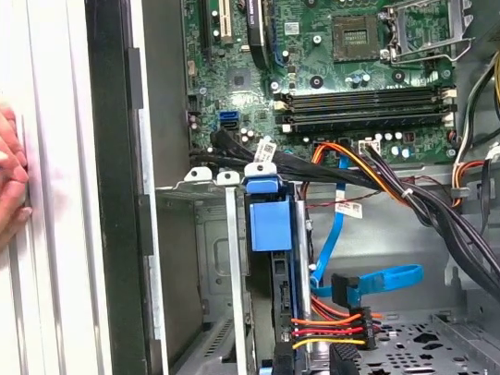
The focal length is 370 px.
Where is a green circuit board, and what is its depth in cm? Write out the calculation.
Pixel: (226, 82)
Opposite edges: (188, 78), (453, 78)
Apparent span = 453 - 188 = 265 px
Actual span: about 24.5 cm
Distance from the camera = focal length * actual span / apparent span = 370 * 24.5 / 265 = 34.2 cm
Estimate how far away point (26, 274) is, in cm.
36.8
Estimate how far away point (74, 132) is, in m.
0.364
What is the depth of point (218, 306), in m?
0.354
